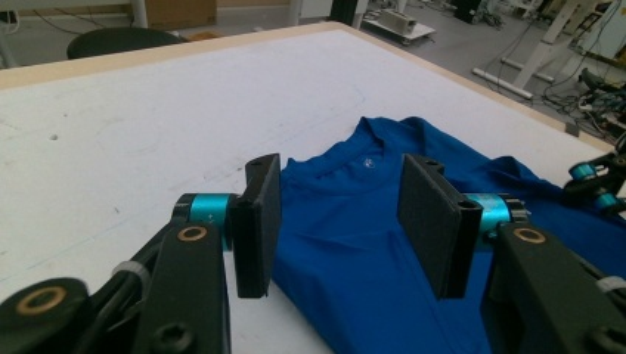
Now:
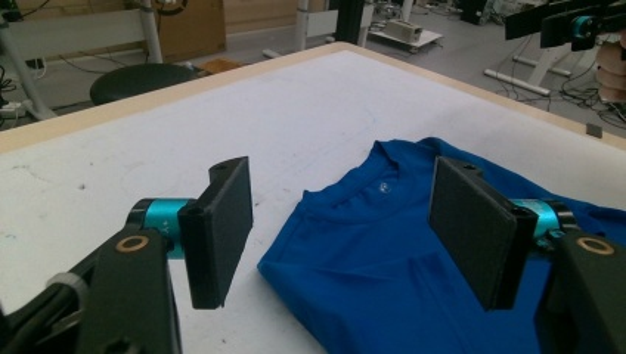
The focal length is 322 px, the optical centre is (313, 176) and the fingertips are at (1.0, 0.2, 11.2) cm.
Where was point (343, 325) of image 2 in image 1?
[319, 287]
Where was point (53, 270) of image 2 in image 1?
[20, 218]
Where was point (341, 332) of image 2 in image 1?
[317, 293]
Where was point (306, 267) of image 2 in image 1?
[287, 232]
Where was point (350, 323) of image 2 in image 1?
[327, 286]
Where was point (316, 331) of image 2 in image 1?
[291, 290]
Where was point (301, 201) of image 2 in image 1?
[285, 168]
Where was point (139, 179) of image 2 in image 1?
[117, 135]
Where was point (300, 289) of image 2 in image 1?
[279, 250]
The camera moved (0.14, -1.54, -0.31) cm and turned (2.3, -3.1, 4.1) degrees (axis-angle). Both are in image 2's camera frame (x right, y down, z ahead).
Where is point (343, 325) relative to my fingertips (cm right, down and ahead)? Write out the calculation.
Match in image 1: (319, 287)
Lens distortion: small
Without the rotation = (319, 287) rotated by (-2.3, 3.1, -4.1) degrees = (345, 301)
Disparity in y = 301 - 325 = -24 px
Pixels from centre = 301 - 176 = 125 px
Depth = (focal length * move down - pixels from centre * move ahead) / disparity = (322 * (-1.54) - 125 * (-0.31)) / (-24) = (-495.88 - (-38.75)) / (-24) = -457.13 / (-24) = 19.0 cm
Right of the camera = (x - centre x) * depth / focal length = (343 - 313) * 19.0 / 322 = 1.8 cm
Down from the camera = (y - centre y) * depth / focal length = (325 - 176) * 19.0 / 322 = 8.8 cm
Offset = (right, down, depth) - fingertips = (1.8, 8.8, 19.0) - (1.0, 0.2, 11.2) = (0.8, 8.6, 7.8) cm
If I closed now, would that point be between the fingertips? no
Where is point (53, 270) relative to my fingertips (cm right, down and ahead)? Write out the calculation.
Match in image 1: (20, 218)
Lens distortion: small
Without the rotation = (20, 218) rotated by (-2.3, 3.1, -4.1) degrees = (52, 248)
Disparity in y = 248 - 270 = -22 px
Pixels from centre = 248 - 176 = 72 px
Depth = (focal length * move down - pixels from centre * move ahead) / disparity = (322 * (-1.54) - 72 * (-0.31)) / (-22) = (-495.88 - (-22.32)) / (-22) = -473.56 / (-22) = 21.5 cm
Right of the camera ~ -17.5 cm
Down from the camera ~ 6.4 cm
Offset = (right, down, depth) - fingertips = (-17.5, 6.4, 21.5) - (1.0, 0.2, 11.2) = (-18.5, 6.2, 10.3) cm
If I closed now, would that point be between the fingertips? no
